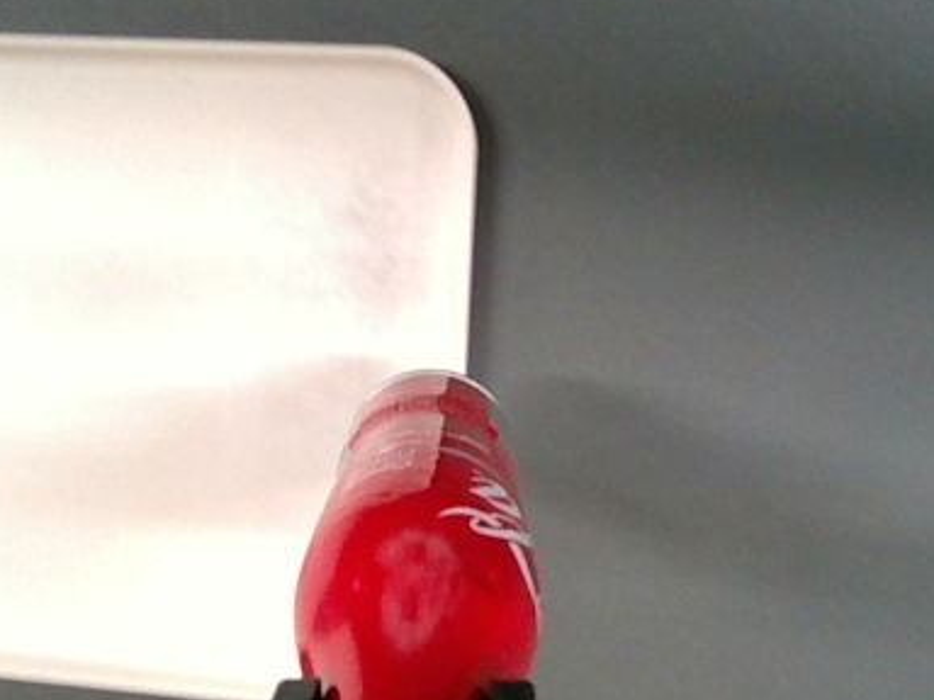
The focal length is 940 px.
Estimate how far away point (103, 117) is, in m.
0.350
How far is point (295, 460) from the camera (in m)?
0.377
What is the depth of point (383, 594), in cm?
16.1
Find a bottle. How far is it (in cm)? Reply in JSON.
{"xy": [417, 582], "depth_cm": 16.3}
